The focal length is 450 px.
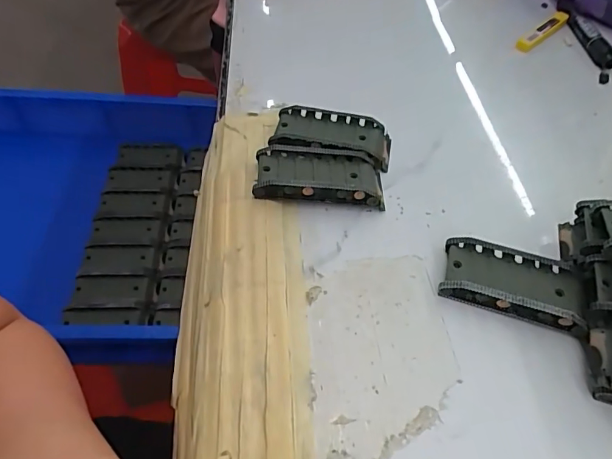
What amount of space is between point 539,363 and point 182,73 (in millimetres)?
1311

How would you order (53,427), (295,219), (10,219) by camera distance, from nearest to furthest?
(53,427) < (295,219) < (10,219)

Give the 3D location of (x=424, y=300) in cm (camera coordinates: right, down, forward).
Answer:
(7.8, 4.7, 29.8)

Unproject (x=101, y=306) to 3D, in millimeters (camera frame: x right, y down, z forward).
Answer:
(-235, 89, 520)

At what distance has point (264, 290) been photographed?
286mm

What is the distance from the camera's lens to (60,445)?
22.1cm

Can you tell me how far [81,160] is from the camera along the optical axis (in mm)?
694

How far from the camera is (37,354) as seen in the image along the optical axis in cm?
29.3

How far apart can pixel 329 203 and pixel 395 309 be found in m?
0.094

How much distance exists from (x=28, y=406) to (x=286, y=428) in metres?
0.141

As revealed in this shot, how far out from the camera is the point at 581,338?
0.282 m

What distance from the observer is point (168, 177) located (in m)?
0.649

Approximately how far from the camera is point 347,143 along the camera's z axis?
14.27 inches

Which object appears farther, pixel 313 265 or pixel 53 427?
pixel 313 265

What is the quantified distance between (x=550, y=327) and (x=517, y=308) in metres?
0.024

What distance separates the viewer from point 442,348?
0.909 ft

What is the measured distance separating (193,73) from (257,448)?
1.290 metres

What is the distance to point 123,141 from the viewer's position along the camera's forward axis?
68.6 cm

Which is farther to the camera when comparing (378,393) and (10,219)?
(10,219)

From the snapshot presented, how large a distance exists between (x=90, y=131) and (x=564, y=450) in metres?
0.681

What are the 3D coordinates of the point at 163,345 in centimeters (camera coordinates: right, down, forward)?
(-15.9, 13.0, 50.6)

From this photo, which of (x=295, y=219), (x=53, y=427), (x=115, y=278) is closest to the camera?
(x=53, y=427)

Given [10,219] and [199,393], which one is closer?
[199,393]
